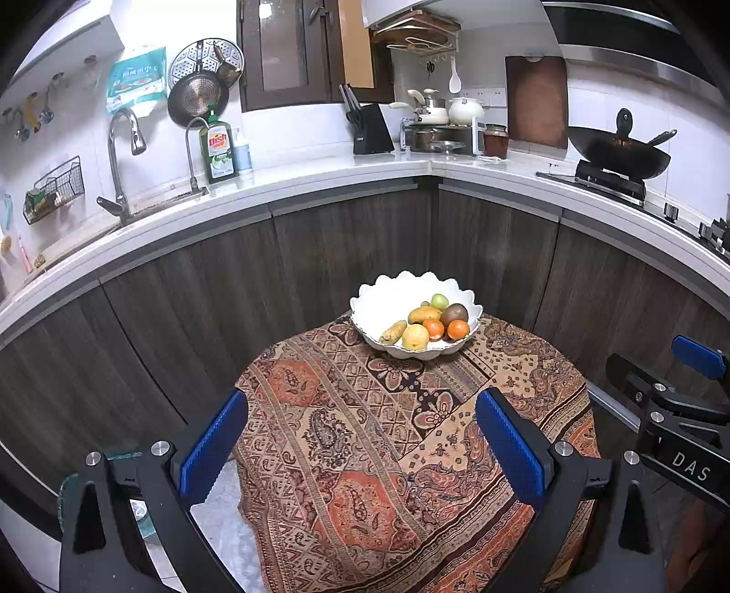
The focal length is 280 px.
Question: Which one is more in the foreground, point (407, 341) or point (285, 461)?
Answer: Point (285, 461)

Question: Under 300 mm from the camera, point (203, 196)?
Answer: No

Question: Point (540, 303) — depth?
Answer: About 554 mm

Question: Estimate the distance from the camera to point (459, 101).
Answer: About 873 mm

Question: camera to point (202, 378) distance pls
Answer: About 610 mm

Question: If I'm looking through this camera, how far away is point (331, 382)?
Answer: About 514 mm

